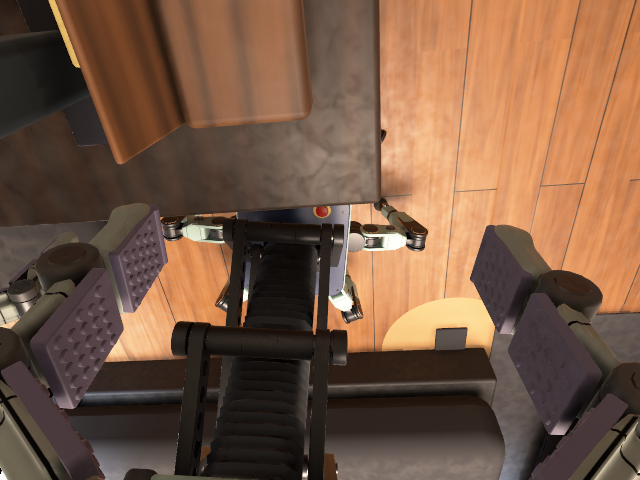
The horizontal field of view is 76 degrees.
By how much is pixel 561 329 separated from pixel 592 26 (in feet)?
4.45

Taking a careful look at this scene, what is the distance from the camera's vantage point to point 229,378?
2.392 feet

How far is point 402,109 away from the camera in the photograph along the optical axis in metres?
1.24

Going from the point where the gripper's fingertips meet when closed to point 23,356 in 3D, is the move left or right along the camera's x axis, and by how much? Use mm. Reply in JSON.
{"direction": "left", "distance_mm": 60}

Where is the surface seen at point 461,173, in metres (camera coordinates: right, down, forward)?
(0.463, -0.218, 1.345)

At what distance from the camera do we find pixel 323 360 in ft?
1.95

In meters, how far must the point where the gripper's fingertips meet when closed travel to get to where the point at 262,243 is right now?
1.04

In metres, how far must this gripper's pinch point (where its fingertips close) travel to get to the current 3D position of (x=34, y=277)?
0.22

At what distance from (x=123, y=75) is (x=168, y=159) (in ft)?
0.64

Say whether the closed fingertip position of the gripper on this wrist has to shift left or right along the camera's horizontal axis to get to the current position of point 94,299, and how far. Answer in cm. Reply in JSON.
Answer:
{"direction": "left", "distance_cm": 5.5}

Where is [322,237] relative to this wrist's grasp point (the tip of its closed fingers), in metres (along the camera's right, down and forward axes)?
(0.005, -0.006, 0.723)

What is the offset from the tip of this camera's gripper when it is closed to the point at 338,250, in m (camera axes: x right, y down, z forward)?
(0.041, 0.023, 0.772)

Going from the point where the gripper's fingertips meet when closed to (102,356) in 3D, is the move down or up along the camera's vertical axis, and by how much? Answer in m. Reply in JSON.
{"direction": "down", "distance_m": 0.029}

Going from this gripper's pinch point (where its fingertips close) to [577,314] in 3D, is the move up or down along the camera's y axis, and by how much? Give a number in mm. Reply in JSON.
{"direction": "down", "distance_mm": 18}

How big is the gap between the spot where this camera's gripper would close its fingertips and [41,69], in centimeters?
32.3

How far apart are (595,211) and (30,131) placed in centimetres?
158.0

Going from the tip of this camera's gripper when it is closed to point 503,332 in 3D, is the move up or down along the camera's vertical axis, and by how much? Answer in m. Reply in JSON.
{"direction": "down", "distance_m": 0.027}

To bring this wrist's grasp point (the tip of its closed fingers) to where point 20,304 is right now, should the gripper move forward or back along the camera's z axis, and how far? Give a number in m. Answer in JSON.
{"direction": "forward", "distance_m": 0.105}

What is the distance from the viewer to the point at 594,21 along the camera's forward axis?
3.611ft

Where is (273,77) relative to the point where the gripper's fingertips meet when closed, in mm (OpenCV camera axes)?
(-47, -164, 274)
